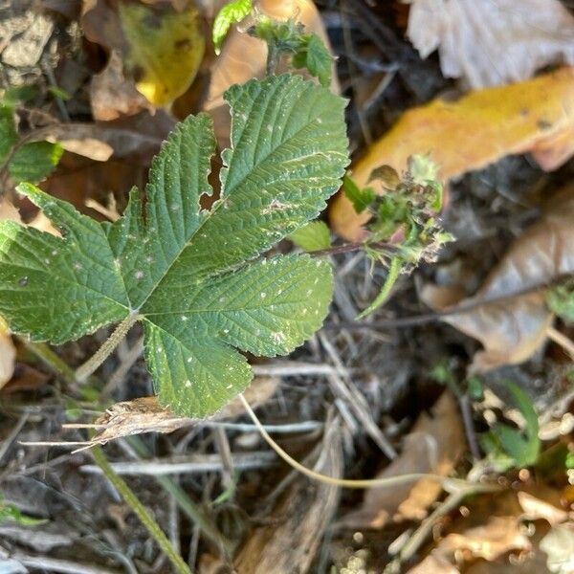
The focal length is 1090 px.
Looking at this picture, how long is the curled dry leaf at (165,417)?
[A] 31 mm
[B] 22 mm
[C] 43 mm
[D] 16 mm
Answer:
C
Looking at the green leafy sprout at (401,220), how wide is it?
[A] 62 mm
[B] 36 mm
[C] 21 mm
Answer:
C
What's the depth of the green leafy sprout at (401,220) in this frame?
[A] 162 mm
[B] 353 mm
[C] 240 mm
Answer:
C
